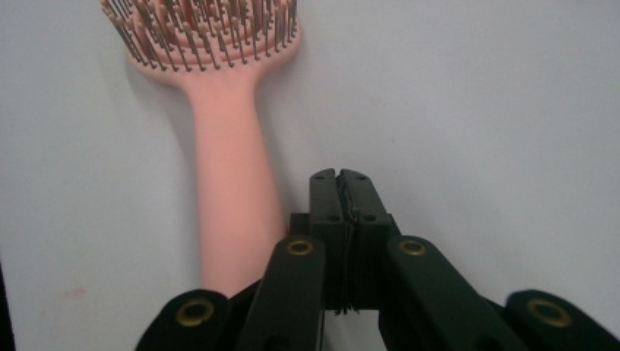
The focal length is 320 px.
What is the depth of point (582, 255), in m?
0.111
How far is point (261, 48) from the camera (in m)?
0.116
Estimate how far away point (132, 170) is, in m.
0.114
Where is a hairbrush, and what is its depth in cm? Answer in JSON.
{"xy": [205, 46], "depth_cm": 11.5}
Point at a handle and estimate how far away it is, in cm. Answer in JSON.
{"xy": [240, 206], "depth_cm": 8.7}
